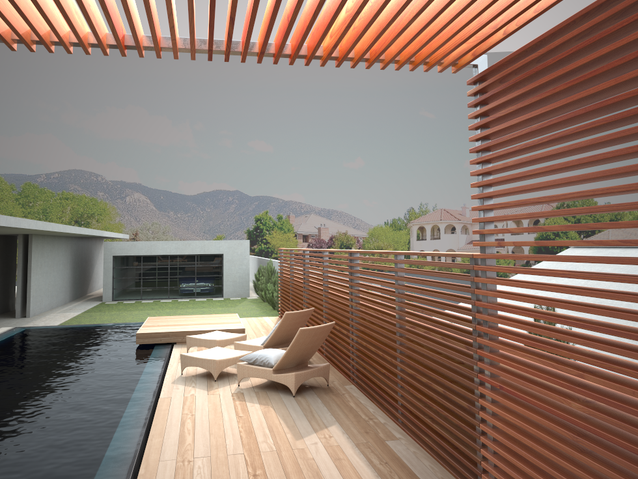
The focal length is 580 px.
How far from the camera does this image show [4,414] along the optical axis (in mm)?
6609

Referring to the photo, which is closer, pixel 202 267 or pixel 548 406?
pixel 548 406

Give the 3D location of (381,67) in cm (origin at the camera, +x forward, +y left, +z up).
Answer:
(406, -45, 124)

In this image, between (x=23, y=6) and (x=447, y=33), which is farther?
(x=447, y=33)

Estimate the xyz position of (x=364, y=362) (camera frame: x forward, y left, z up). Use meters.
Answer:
(7.26, -0.57, -1.51)

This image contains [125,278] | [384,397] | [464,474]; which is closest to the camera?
[464,474]

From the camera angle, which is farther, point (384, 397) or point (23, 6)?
point (384, 397)

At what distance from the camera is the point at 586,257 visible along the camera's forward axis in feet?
9.73

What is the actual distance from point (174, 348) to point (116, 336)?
2244 millimetres

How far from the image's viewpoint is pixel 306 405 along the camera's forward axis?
22.1 ft

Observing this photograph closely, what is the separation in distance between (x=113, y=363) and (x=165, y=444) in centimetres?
421

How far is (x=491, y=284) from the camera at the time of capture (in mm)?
4108

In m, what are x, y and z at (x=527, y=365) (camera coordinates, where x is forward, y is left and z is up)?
(3.64, -1.30, -0.78)

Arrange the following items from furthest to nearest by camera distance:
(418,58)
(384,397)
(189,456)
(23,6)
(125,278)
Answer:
(125,278) → (384,397) → (189,456) → (418,58) → (23,6)

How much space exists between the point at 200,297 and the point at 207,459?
2350cm

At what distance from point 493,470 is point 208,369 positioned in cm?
485

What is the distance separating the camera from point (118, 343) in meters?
11.3

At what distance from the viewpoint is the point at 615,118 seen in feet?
8.87

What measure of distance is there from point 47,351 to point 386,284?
7162mm

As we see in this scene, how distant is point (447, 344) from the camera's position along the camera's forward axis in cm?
494

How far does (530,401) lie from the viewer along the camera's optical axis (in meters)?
3.53

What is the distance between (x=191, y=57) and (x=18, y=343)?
973 centimetres

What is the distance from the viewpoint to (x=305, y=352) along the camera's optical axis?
295 inches
